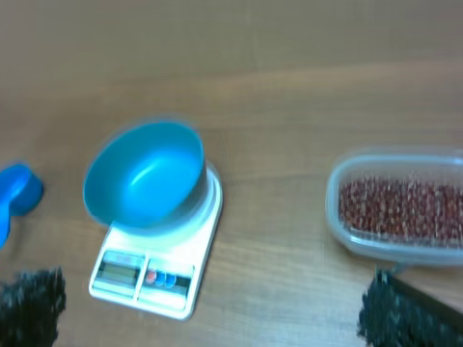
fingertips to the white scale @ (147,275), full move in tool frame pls 3.6 inches to the left, then 8.5 inches down, then 9.3 inches forward
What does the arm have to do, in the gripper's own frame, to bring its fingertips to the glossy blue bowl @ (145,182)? 4.4 inches to the left, then 5.4 inches down, then 13.6 inches forward
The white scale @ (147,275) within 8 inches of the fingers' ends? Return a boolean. false
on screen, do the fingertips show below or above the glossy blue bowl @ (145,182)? below
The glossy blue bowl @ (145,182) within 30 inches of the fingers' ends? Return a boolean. true
